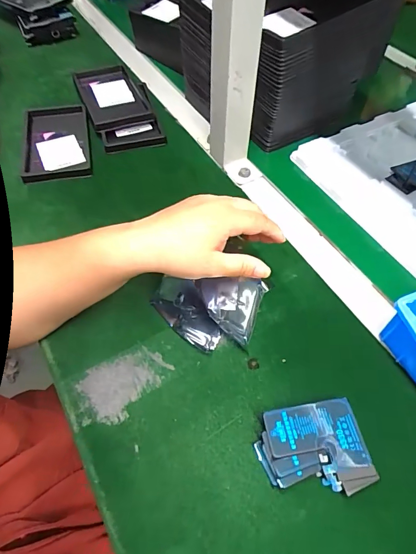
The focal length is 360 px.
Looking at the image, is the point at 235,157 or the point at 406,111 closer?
the point at 235,157

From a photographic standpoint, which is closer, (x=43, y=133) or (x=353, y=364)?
(x=353, y=364)

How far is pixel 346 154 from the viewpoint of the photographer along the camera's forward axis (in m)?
0.535

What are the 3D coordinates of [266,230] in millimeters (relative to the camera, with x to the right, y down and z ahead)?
(51, -41, 319)

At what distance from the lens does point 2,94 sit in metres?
0.591

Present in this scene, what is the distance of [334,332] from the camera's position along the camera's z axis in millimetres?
371

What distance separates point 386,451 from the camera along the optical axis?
0.304m

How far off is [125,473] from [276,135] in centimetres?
45.8

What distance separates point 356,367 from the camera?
0.350 m

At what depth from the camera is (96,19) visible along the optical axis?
2.567 ft

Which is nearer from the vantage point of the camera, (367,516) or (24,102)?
(367,516)

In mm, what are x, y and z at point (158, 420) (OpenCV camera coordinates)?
(-44, 127, 321)

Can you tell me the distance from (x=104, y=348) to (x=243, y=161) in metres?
0.321

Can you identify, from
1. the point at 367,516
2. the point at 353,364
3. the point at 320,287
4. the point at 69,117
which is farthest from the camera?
the point at 69,117

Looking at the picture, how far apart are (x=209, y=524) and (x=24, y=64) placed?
780 millimetres

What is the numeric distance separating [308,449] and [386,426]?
81 mm

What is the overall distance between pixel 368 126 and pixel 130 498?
58.7 cm

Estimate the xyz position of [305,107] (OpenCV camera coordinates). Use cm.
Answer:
(14.1, -24.5, 52.4)

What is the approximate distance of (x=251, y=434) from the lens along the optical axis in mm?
317

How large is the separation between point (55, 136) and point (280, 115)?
33.4 cm

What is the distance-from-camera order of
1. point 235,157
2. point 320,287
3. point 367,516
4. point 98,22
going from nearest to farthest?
point 367,516 → point 320,287 → point 235,157 → point 98,22

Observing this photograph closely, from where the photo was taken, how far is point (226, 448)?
1.018 feet

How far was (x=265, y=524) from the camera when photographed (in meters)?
0.280
